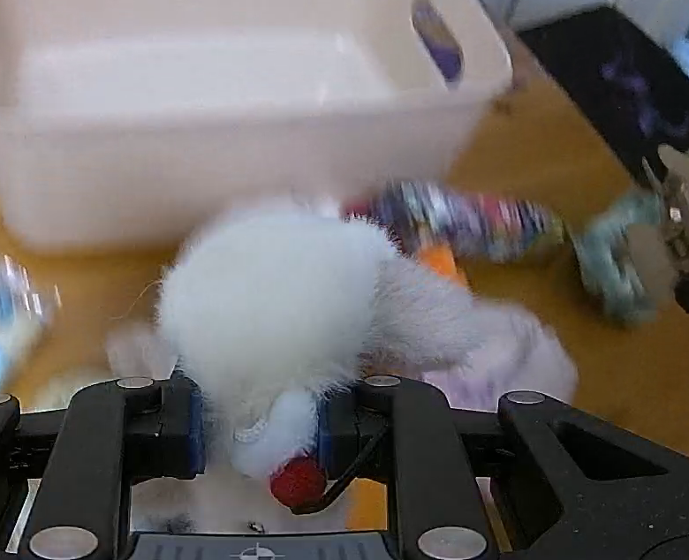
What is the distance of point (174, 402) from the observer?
0.346 ft

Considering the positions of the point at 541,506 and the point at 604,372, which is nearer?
the point at 541,506

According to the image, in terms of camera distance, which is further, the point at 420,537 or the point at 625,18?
the point at 625,18

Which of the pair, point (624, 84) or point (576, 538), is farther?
point (624, 84)

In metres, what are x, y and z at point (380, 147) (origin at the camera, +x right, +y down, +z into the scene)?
(0.019, -0.067, 0.335)

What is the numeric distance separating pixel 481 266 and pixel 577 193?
123 millimetres

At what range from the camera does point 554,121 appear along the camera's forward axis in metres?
0.528

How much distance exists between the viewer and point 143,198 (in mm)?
316

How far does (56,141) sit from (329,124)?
125mm

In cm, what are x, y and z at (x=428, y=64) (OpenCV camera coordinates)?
(6.0, -14.6, 43.3)

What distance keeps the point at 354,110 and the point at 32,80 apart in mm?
254

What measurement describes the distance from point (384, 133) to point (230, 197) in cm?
8.6

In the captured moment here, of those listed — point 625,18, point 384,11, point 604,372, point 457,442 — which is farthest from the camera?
point 625,18

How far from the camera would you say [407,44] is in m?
0.450

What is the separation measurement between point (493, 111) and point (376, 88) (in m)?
0.102

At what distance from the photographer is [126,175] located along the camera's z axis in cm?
29.6

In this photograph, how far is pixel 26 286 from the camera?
32.4cm

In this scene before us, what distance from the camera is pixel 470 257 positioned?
0.423 m

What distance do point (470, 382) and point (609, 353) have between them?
15.5 centimetres

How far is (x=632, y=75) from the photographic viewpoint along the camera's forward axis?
2.352ft

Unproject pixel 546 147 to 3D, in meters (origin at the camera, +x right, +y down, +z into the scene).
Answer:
(0.163, -0.101, 0.504)

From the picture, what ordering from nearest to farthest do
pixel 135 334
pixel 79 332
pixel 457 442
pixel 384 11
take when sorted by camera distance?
1. pixel 457 442
2. pixel 135 334
3. pixel 79 332
4. pixel 384 11

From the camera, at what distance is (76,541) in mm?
63
